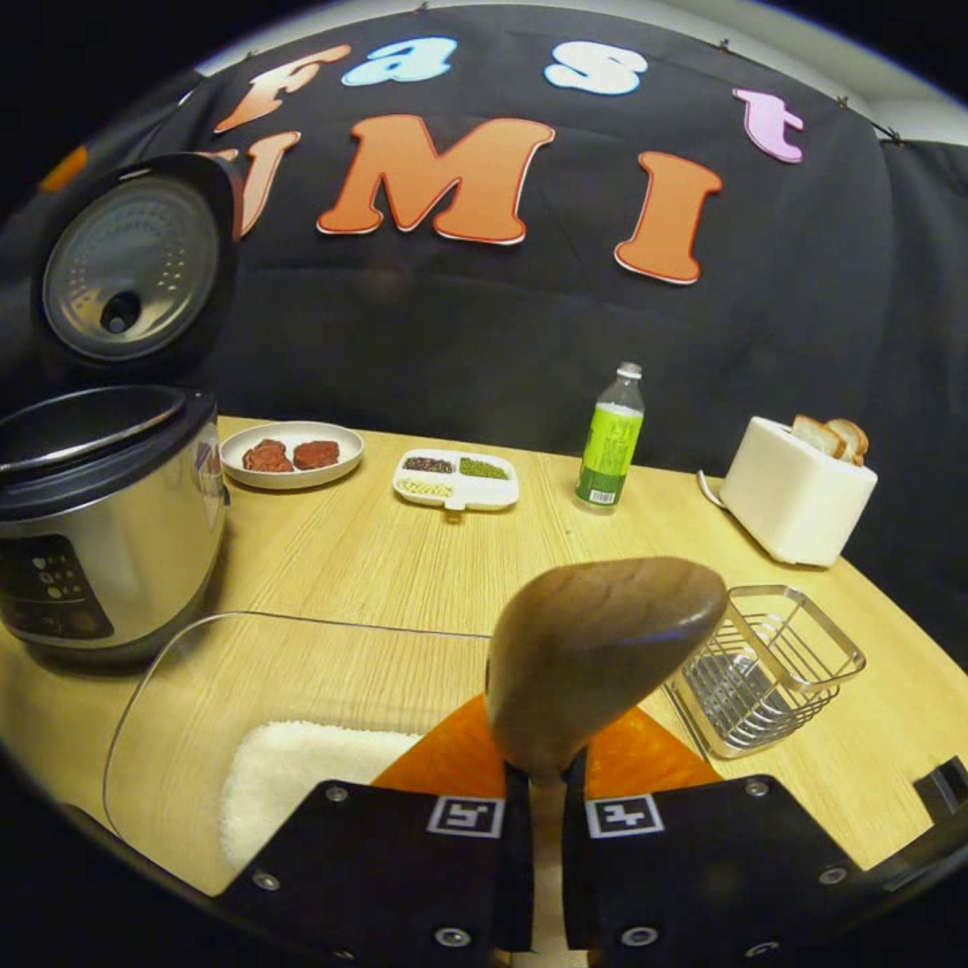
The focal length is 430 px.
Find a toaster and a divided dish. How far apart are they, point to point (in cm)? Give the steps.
Toaster: pixel (796, 486), depth ~ 47.3 cm
Divided dish: pixel (459, 481), depth ~ 54.0 cm
Gap in the image plane ~ 42.8 cm
Depth gap = 54.0 - 47.3 = 6.7 cm
Straight-line distance = sqrt(gap in the image plane**2 + depth gap**2) = sqrt(42.8**2 + 6.7**2) = 43.3 cm
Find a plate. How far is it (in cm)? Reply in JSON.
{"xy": [293, 456], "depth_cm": 51.3}
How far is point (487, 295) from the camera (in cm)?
63.6
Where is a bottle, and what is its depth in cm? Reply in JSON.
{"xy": [609, 437], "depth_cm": 51.4}
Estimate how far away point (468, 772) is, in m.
0.08
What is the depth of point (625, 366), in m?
0.50
